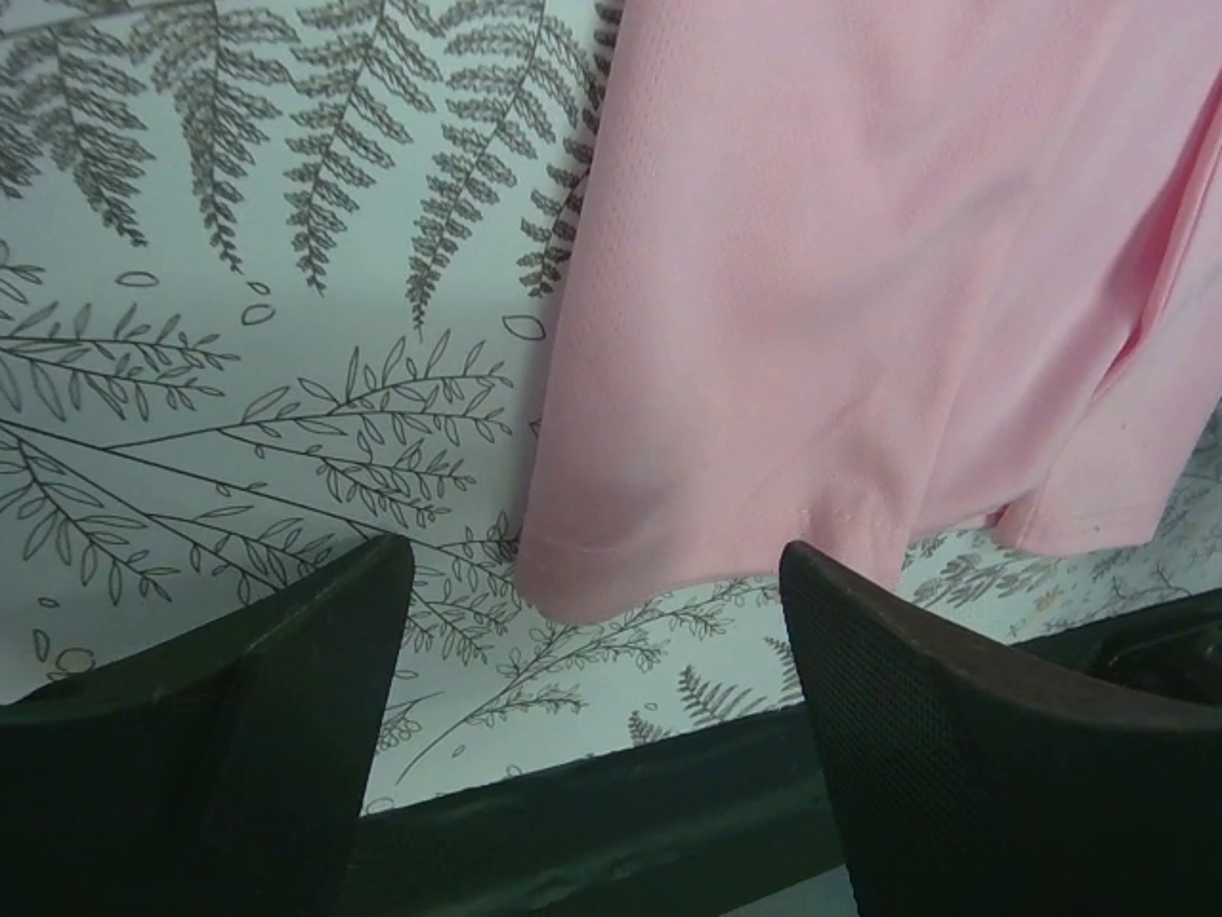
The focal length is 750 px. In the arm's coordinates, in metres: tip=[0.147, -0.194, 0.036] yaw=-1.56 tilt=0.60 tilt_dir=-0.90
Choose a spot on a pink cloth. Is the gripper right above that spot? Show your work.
Pink cloth: pixel (892, 295)
Where the gripper would land: (569, 533)
Error right in the picture: about 0.090 m
Error up in the picture: about 0.036 m
Picture right, in the arm's axes = (cos(yaw), sin(yaw)) = (cos(-1.56), sin(-1.56)) = (0.011, -1.000)
Picture up, in the arm's axes = (-sin(yaw), cos(yaw)) = (1.000, 0.011)
Move = error right * picture right + error up * picture up = 0.090 * (0.011, -1.000) + 0.036 * (1.000, 0.011) = (0.037, -0.090) m
Goal = tip + move = (0.147, -0.194) + (0.037, -0.090) = (0.184, -0.284) m
Length of the move = sqrt(0.037^2 + (-0.090)^2) = 0.097 m
Lined up (within 0.02 m)? 0.097 >= 0.02, so no
